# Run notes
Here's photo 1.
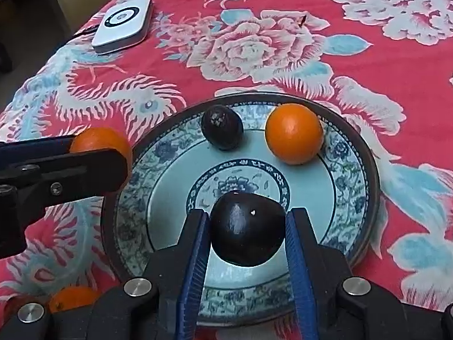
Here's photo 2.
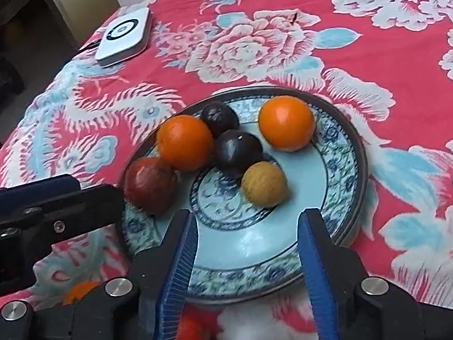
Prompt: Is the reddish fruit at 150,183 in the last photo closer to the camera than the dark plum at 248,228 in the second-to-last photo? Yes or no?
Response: No

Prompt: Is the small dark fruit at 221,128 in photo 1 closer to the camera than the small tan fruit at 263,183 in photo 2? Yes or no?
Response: No

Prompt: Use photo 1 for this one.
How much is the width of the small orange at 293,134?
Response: 3.1 cm

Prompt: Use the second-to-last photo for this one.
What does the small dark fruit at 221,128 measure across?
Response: 2.5 cm

